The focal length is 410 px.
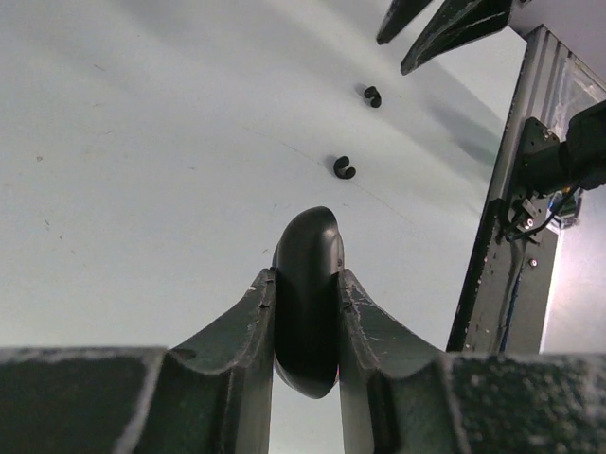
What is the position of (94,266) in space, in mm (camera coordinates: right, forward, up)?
(-177, 348, -33)

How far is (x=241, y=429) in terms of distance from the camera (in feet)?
0.23

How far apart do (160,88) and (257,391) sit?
1.273 ft

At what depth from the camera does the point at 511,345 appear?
0.50 m

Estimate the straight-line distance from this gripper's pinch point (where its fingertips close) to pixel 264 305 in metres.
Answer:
0.04

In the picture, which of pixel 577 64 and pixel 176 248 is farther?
pixel 577 64

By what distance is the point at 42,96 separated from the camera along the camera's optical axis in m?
0.36

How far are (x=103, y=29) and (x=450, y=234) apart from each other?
446 millimetres

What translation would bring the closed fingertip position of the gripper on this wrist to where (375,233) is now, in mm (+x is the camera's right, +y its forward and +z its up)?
(81, 318, 12)

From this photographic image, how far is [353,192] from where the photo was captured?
46.8 centimetres

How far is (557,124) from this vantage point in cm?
65.1

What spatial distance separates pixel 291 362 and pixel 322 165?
35.0 cm

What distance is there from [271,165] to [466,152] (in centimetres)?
29.0

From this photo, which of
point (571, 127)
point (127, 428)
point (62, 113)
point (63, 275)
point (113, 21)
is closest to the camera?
point (127, 428)

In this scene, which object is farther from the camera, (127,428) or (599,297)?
(599,297)

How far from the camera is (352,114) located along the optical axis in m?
0.49

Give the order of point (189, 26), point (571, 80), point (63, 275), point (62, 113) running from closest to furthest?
point (63, 275) < point (62, 113) < point (189, 26) < point (571, 80)

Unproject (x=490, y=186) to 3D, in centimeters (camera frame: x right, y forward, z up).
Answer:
(26.6, 56.6, 5.7)

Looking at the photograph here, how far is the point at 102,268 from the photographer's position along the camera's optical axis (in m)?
0.35

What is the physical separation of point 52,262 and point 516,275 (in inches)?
20.77

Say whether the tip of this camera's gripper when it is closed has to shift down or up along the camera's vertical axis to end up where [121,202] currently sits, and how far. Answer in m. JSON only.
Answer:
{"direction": "up", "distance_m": 0.041}

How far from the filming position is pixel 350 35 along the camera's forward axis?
523 mm

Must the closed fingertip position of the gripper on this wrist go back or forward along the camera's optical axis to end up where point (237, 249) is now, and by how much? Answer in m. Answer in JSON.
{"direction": "forward", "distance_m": 0.250}

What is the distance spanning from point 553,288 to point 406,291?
9.91 inches

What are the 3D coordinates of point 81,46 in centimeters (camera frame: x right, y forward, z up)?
(-20.8, 38.7, 17.0)

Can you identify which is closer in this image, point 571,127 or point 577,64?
point 571,127

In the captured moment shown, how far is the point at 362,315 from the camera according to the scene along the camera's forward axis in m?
0.10
